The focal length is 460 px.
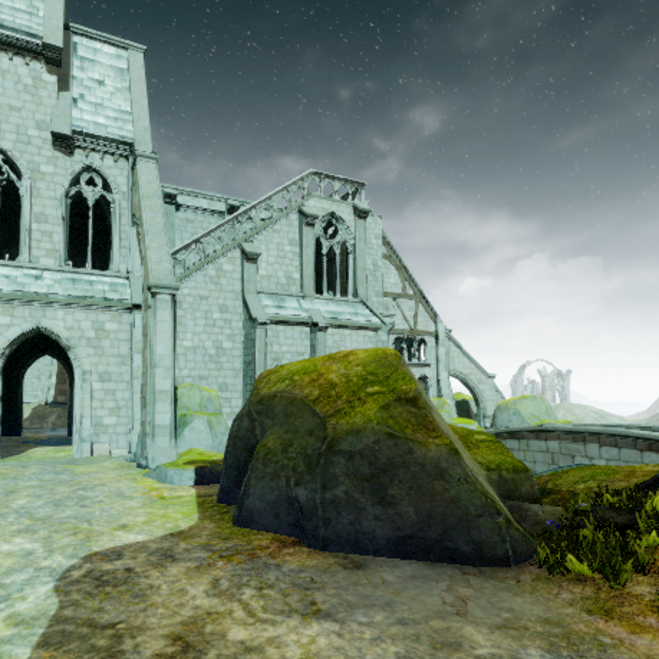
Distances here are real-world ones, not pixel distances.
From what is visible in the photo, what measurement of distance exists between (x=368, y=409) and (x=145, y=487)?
20.8 ft

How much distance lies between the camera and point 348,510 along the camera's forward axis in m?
6.74

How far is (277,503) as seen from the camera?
292 inches

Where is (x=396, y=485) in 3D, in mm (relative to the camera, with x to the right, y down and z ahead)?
(994, 2377, 6878)

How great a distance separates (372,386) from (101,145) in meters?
16.2

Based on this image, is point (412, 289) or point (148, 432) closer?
point (148, 432)

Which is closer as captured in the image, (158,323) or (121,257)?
(158,323)

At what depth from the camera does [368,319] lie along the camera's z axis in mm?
23955

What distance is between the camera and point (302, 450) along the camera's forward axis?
772 cm

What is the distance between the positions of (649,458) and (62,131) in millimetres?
24971

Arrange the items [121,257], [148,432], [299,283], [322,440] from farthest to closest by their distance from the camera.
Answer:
1. [299,283]
2. [121,257]
3. [148,432]
4. [322,440]

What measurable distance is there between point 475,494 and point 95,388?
14682 millimetres

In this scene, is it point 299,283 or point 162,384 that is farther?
point 299,283

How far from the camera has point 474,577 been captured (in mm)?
5724

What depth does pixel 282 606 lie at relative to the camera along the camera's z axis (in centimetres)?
472

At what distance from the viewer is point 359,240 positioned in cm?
2525

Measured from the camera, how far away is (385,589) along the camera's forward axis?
528 cm

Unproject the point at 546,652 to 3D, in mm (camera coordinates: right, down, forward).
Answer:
(1917, 2890, 4086)

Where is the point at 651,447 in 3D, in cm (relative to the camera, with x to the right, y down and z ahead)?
(1152, 437, 1769)

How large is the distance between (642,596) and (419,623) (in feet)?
8.10

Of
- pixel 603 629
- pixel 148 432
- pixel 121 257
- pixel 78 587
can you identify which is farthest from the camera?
pixel 121 257

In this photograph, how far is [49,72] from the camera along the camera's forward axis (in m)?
17.9

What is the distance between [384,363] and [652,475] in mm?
5477
